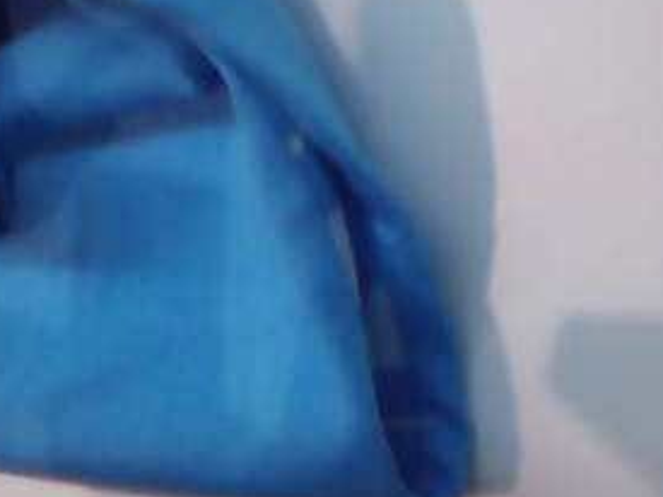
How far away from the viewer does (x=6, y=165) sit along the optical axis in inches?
8.24

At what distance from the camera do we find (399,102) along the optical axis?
0.161 metres

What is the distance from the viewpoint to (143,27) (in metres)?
0.179

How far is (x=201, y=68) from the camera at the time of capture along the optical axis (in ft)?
0.579
